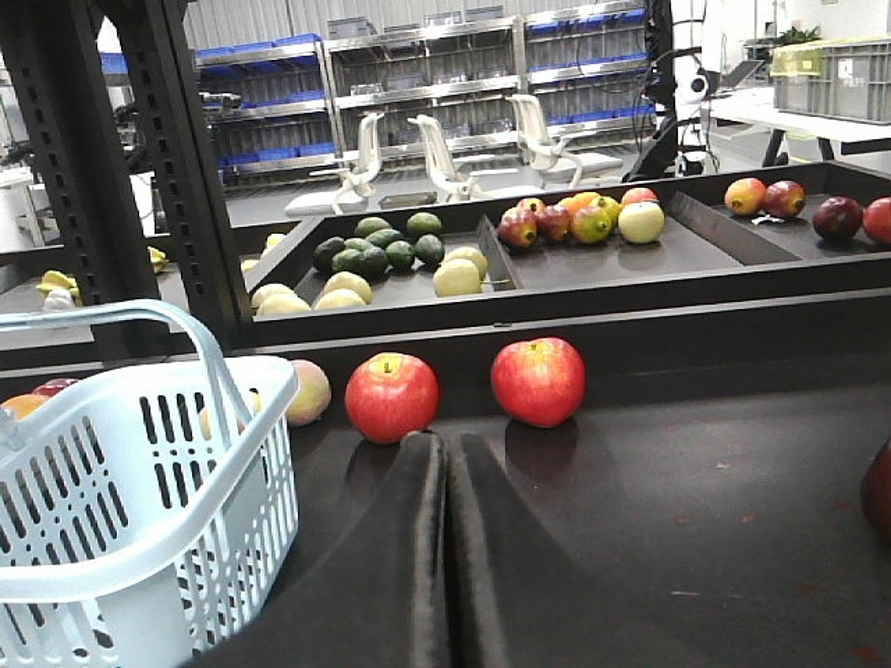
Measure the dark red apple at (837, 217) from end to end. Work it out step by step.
True size ≈ 7.2 cm
Endpoints: (837, 196), (837, 240)
Size in the image = 240 - 196 = 44 px
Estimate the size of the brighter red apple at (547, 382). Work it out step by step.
True size ≈ 9.5 cm
Endpoints: (492, 382), (585, 382)
Size in the image = 585 - 492 = 93 px
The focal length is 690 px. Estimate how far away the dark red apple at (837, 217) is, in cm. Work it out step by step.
Distance from the camera = focal length × true size / size in the image = 690 × 7.2 / 44 = 112.9 cm
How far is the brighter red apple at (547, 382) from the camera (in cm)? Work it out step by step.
Distance from the camera = focal length × true size / size in the image = 690 × 9.5 / 93 = 70.5 cm
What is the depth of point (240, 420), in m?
0.468
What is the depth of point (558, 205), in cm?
140.4
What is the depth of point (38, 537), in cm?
51.0
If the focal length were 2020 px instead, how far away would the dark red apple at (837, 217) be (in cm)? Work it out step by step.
Distance from the camera = focal length × true size / size in the image = 2020 × 7.2 / 44 = 330.5 cm
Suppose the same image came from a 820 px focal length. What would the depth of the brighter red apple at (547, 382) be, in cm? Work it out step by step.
Distance from the camera = focal length × true size / size in the image = 820 × 9.5 / 93 = 83.8 cm
